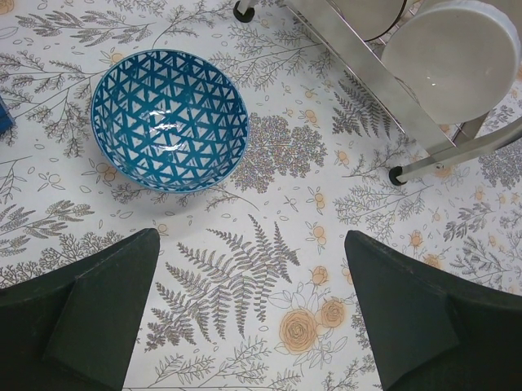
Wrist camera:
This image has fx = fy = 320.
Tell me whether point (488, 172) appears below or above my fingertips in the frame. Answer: Above.
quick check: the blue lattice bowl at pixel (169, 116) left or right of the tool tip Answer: left
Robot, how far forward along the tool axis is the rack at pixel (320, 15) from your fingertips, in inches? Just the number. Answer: 10.2
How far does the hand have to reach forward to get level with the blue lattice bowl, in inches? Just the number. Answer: 6.3
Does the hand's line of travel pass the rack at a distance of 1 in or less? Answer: No.
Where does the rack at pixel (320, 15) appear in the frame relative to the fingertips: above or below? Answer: Above.
